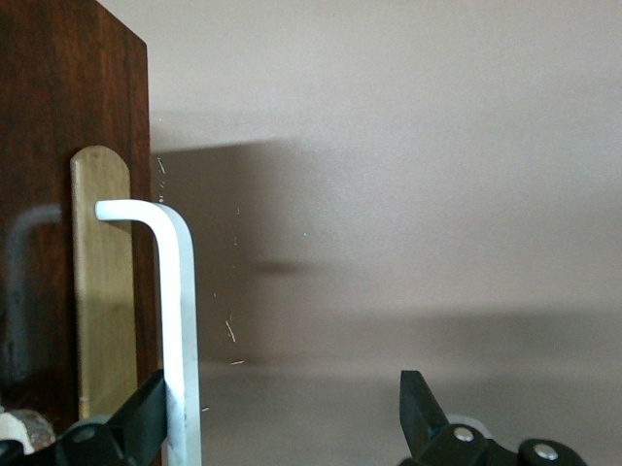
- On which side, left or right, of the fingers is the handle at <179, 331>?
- Going by the photo, left.
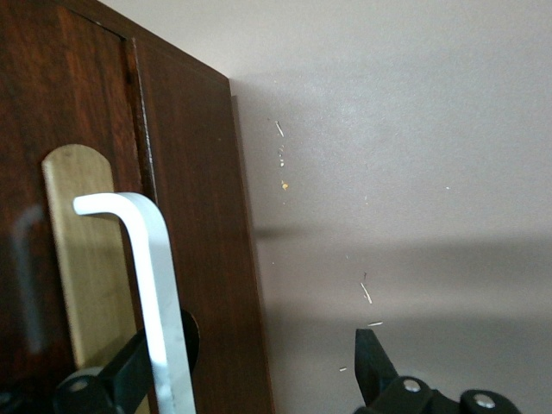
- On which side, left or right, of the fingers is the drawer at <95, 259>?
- Going by the photo, left.
